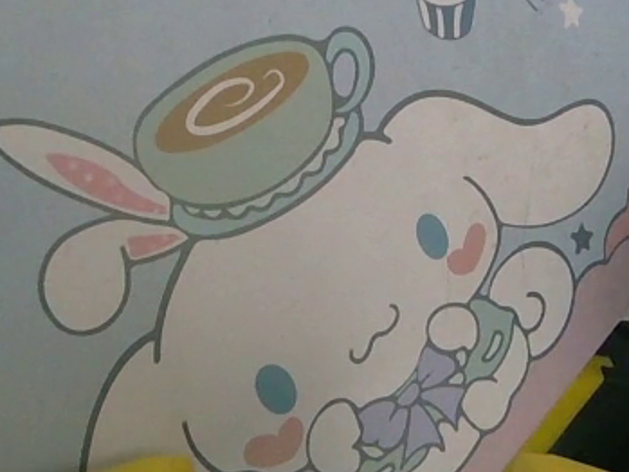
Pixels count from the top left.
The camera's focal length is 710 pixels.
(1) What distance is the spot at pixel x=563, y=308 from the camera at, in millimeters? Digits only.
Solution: 127
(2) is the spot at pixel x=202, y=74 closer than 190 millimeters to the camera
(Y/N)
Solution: Y.
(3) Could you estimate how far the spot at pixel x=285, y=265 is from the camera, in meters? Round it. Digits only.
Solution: 0.10
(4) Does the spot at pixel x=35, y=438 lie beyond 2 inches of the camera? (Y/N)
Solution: Y.
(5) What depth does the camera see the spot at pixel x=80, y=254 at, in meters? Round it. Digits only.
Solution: 0.09
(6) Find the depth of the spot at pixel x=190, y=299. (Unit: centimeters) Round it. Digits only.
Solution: 9
